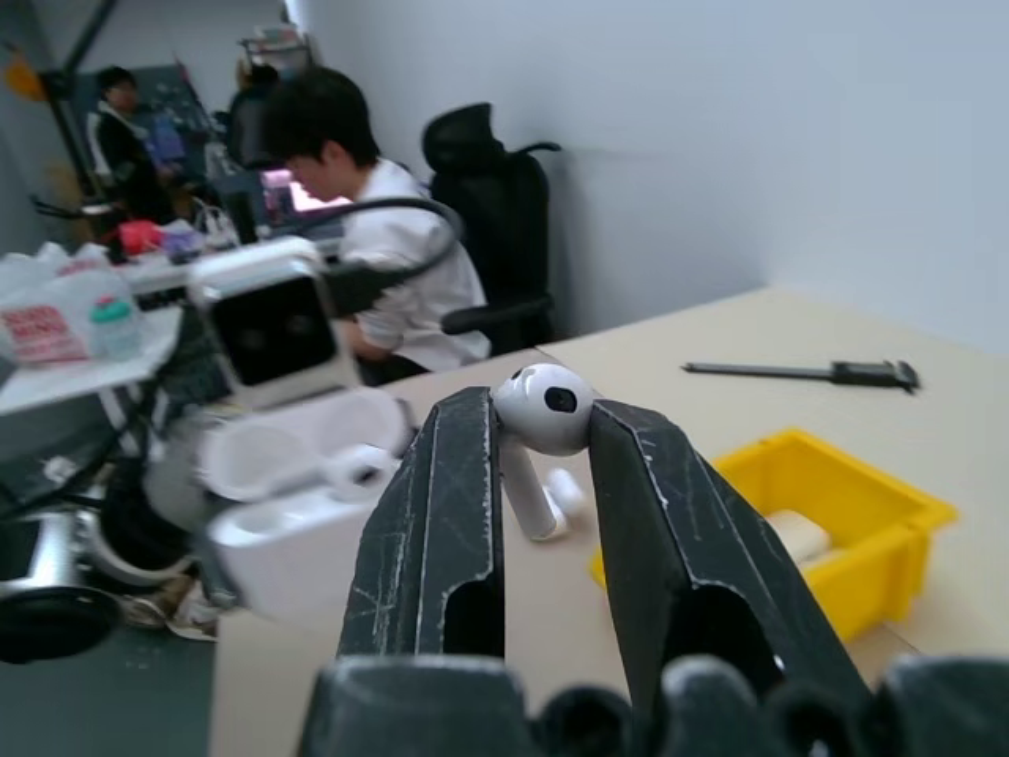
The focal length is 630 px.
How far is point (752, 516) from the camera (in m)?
0.066
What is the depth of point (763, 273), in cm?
93.1
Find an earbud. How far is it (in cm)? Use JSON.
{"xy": [544, 402], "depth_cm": 9.6}
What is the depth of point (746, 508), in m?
0.067
